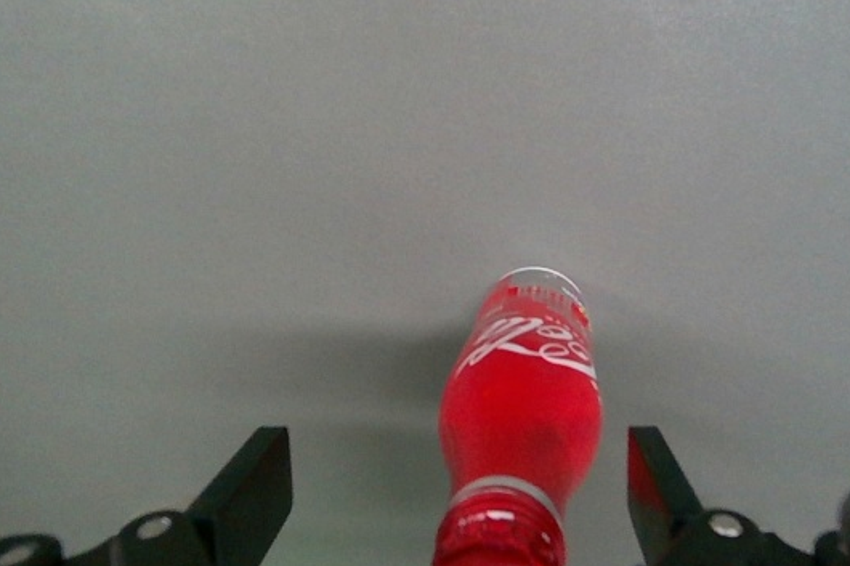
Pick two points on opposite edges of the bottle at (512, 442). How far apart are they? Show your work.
Physical size ≈ 4.3 cm
Endpoints: (440, 438), (598, 447)
Apparent size = √((598 − 440)² + (447 − 438)²) = 158 px
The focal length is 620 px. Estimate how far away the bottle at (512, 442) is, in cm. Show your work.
Depth = focal length × physical size ÷ apparent size = 620 × 4.3 ÷ 158 = 16.9 cm
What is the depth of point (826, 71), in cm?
27.2
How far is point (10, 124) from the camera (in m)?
0.308
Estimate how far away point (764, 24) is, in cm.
27.1
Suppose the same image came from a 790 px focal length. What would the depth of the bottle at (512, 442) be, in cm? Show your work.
Depth = focal length × physical size ÷ apparent size = 790 × 4.3 ÷ 158 = 21.5 cm
